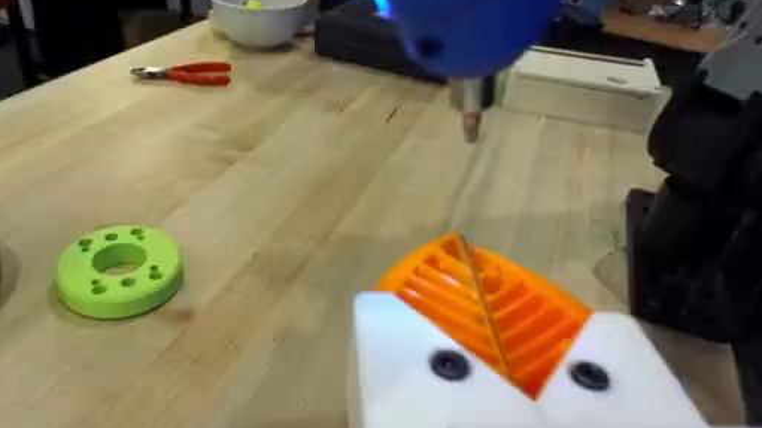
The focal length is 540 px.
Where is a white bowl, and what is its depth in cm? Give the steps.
Location: (264, 26)
Edge pixels: (212, 15), (306, 15)
Size in the image = 306 - 212 = 94 px
True size ≈ 14.3 cm
Distance = focal length * true size / size in the image = 540 * 14.3 / 94 = 82.1 cm
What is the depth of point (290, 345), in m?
0.370
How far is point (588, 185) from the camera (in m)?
0.577
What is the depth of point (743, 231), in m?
0.382
